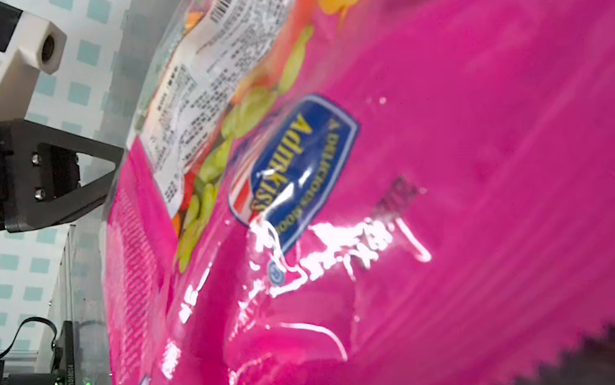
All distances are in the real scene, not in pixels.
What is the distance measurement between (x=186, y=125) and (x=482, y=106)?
10.5 cm

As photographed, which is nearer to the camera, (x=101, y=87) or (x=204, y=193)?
(x=204, y=193)

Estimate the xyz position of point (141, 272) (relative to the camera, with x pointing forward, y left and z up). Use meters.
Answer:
(0.140, 0.059, -0.027)

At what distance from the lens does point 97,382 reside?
0.358 meters

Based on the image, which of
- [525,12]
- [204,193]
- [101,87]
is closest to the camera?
[525,12]

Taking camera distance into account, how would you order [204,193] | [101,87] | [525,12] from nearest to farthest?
[525,12]
[204,193]
[101,87]

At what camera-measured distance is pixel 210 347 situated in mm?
107

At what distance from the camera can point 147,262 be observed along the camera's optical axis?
138 mm

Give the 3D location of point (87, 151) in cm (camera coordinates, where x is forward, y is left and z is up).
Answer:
(25.0, 14.3, 2.5)

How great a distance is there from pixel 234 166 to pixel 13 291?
2.484 feet

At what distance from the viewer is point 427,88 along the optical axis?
7.2cm

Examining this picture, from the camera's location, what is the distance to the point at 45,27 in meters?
0.262

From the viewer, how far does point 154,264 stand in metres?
0.134

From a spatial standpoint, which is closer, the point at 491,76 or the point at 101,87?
the point at 491,76

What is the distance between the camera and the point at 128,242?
6.00 inches

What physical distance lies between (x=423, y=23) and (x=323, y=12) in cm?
3.8

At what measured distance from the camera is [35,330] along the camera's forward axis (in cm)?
69.9

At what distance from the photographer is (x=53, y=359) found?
47.8 cm

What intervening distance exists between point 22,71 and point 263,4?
0.725 ft

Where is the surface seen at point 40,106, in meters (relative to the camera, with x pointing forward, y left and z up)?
(0.567, 0.401, 0.121)

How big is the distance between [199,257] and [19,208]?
7.60 inches
